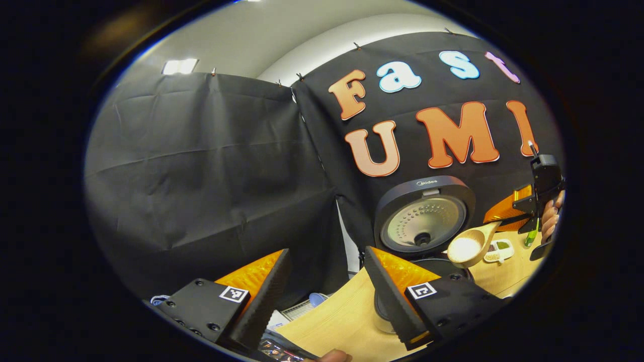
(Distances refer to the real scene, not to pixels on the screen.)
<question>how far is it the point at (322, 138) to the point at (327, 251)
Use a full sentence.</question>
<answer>The point at (322, 138) and the point at (327, 251) are 91.8cm apart.</answer>
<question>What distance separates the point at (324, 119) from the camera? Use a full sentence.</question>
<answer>The distance between the lens and the point at (324, 119) is 101.0cm.</answer>
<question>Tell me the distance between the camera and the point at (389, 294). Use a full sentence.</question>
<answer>The picture puts the point at (389, 294) at a depth of 6.8cm.</answer>
